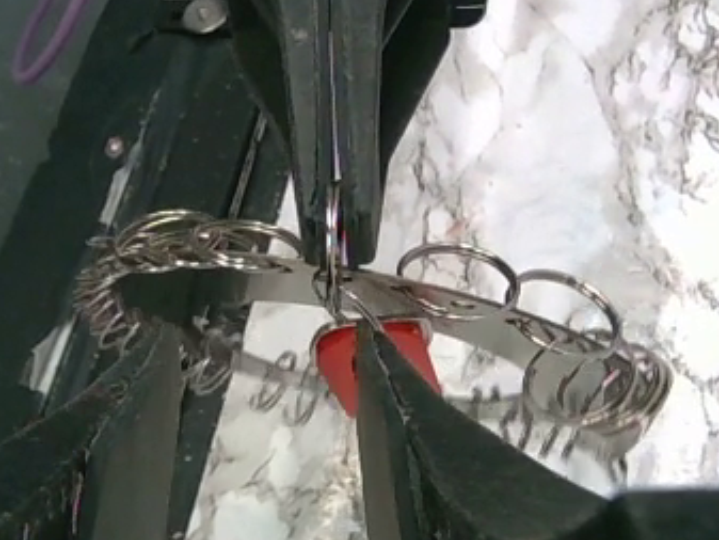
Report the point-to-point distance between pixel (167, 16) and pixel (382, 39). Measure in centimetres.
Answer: 39.7
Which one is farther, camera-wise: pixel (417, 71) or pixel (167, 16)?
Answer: pixel (167, 16)
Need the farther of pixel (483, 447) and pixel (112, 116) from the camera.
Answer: pixel (112, 116)
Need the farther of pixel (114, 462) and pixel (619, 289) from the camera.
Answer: pixel (619, 289)
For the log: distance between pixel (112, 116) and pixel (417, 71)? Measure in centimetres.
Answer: 33.8
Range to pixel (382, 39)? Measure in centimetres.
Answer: 15.1
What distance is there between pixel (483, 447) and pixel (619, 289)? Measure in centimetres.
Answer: 29.9
